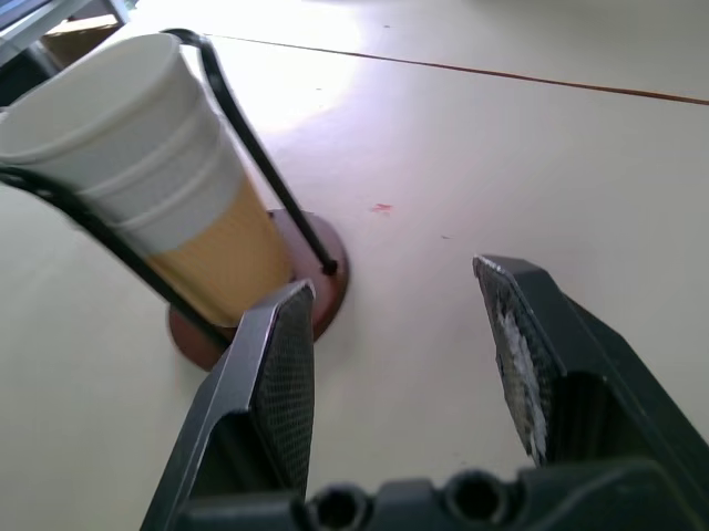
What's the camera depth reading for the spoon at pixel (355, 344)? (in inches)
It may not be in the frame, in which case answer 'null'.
null

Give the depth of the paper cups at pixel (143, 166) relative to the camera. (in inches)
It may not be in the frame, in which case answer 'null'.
Approx. 5.4 inches

